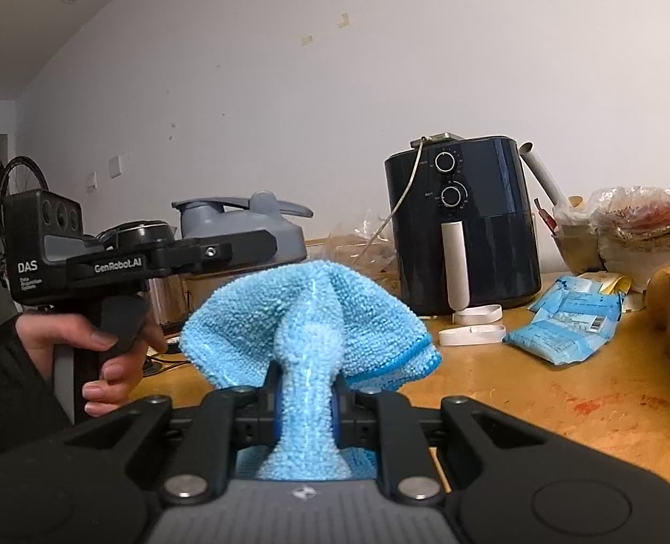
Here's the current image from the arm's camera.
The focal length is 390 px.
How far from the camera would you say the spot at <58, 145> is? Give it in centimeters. It's 185.4 cm away.
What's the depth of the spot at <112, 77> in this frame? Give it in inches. The depth is 62.2 in.
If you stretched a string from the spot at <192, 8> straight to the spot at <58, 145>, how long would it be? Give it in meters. They're about 1.231 m apart.
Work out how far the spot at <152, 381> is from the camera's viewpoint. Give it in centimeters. Approximately 52.7 cm.
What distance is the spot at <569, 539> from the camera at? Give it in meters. Somewhere near 0.038 m.
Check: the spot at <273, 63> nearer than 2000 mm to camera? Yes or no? Yes.
